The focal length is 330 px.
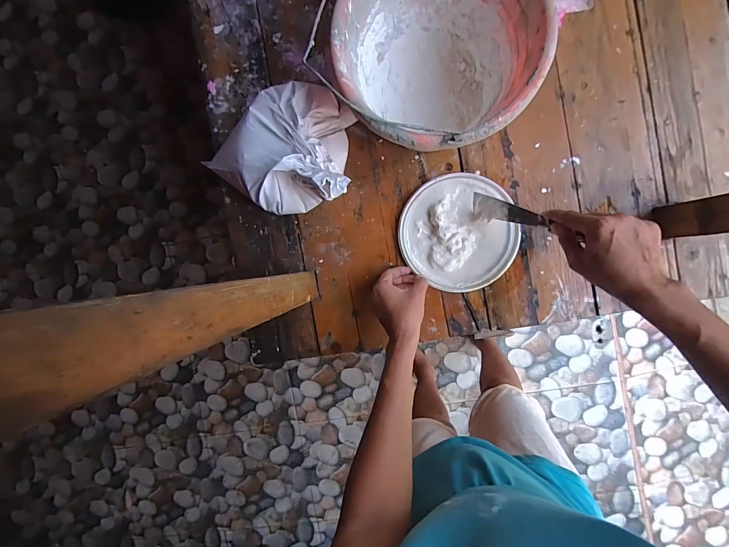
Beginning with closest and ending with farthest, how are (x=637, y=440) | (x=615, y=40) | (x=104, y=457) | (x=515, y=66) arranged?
(x=515, y=66), (x=615, y=40), (x=637, y=440), (x=104, y=457)

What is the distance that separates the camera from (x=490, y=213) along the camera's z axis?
490 mm

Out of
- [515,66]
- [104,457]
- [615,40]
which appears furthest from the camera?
[104,457]

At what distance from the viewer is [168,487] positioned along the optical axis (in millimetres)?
1351

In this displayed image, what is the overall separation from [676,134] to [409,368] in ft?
1.686

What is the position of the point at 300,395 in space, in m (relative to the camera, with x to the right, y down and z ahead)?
(-0.250, 0.478, 1.312)

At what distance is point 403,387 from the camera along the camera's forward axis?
409mm

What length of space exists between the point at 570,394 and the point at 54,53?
7.717 feet

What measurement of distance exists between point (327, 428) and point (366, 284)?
3.217 feet

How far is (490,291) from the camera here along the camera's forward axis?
522 millimetres

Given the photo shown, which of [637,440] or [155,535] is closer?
[637,440]

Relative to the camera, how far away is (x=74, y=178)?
132.7 cm

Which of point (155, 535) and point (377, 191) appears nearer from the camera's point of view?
point (377, 191)

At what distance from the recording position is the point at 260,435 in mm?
1340

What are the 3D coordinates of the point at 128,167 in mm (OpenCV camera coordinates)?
(-953, -427, 1350)

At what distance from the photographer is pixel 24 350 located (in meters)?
0.123

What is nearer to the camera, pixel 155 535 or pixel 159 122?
pixel 159 122

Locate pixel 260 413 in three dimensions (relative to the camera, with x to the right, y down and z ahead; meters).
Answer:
(-0.414, 0.558, 1.333)

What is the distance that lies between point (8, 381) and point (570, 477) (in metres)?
0.632

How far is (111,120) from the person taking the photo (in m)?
1.289

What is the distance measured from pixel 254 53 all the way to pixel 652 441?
168.1cm

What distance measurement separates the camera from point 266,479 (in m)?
1.343

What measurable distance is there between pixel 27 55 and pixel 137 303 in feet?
6.044
